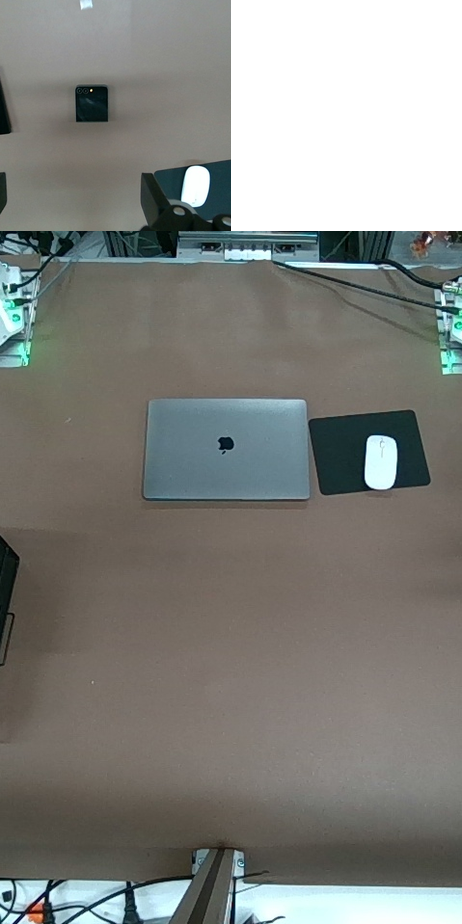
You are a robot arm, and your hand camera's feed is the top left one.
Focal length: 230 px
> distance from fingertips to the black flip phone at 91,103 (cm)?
Roughly 34.1 cm.
